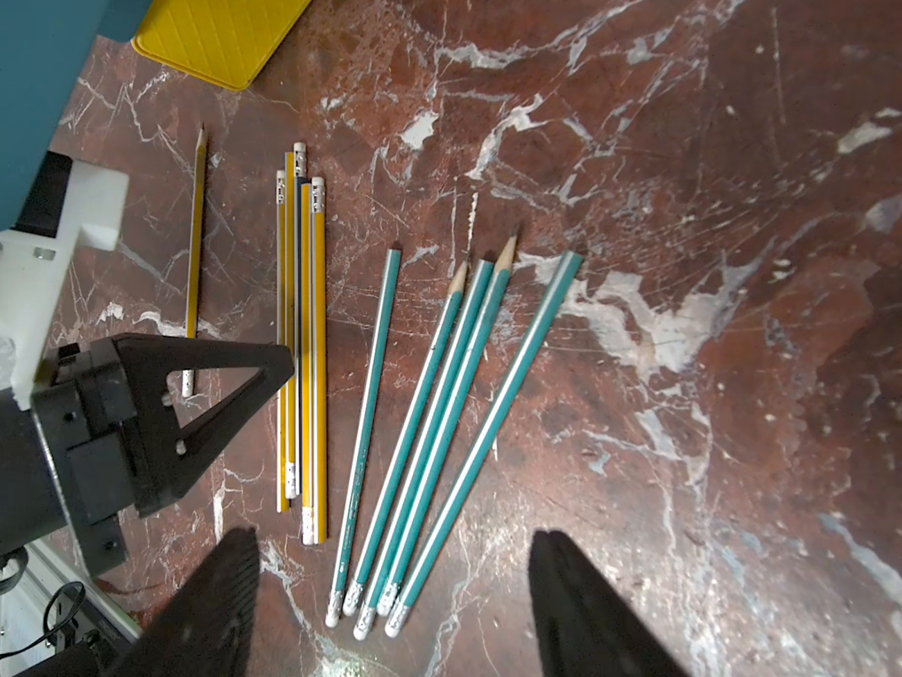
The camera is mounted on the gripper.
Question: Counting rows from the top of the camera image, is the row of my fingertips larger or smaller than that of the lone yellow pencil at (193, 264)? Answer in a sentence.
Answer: The row number is larger for the fingertips.

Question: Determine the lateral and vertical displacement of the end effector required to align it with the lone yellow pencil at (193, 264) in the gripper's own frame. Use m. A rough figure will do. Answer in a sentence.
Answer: Go 0.14 metres to the left and 0.05 metres down.

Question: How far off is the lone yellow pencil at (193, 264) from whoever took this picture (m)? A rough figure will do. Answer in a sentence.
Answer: It's about 0.34 metres away.

